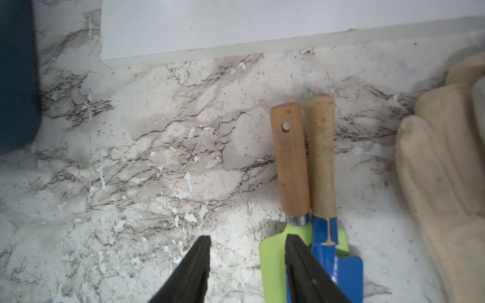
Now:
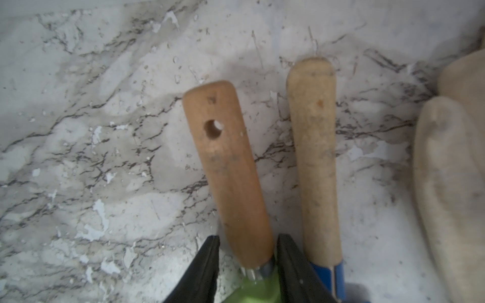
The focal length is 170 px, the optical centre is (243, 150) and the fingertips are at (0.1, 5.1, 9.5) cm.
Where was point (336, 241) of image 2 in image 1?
[331, 202]
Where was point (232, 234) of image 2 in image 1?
[286, 191]
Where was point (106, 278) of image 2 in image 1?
[187, 224]
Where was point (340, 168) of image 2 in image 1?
[347, 161]
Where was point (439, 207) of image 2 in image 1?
[414, 186]
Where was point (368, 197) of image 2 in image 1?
[367, 181]
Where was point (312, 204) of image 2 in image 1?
[317, 179]
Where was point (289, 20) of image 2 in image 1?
[314, 67]
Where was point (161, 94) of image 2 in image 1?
[232, 110]
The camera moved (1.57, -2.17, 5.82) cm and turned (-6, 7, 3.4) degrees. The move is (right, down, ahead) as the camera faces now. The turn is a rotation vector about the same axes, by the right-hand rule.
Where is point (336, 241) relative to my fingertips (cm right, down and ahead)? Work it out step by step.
Same point in image 1: (331, 202)
Lens distortion: small
With the camera's turn undone = (331, 202) rotated by (6, -7, -3.4) degrees = (307, 177)
Shift in y = 177 − 241 = -64 px
Pixels from centre = 177 − 150 = 27 px
Depth = (focal length × move down − pixels from centre × move ahead) ÷ shift = (170 × (-2.17) − 27 × 5.82) ÷ (-64) = (-368.9 − 157.14) ÷ (-64) = -526.04 ÷ (-64) = 8.2 cm
Right of the camera ≈ 4.5 cm
Down from the camera ≈ 4.1 cm
Offset = (right, down, depth) − fingertips = (4.5, 4.1, 8.2) − (0.1, 5.1, 9.5) = (4.4, -1.0, -1.3) cm
Between the fingers? maybe
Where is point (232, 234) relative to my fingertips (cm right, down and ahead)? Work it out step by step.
Same point in image 1: (286, 191)
Lens distortion: small
With the camera's turn undone = (286, 191) rotated by (6, -7, -3.4) degrees = (266, 170)
Shift in y = 170 − 234 = -64 px
Pixels from centre = 170 − 150 = 20 px
Depth = (focal length × move down − pixels from centre × move ahead) ÷ shift = (170 × (-2.17) − 20 × 5.82) ÷ (-64) = (-368.9 − 116.4) ÷ (-64) = -485.3 ÷ (-64) = 7.6 cm
Right of the camera ≈ -0.5 cm
Down from the camera ≈ 3.5 cm
Offset = (right, down, depth) − fingertips = (-0.5, 3.5, 7.6) − (0.1, 5.1, 9.5) = (-0.6, -1.6, -1.9) cm
Between the fingers? no
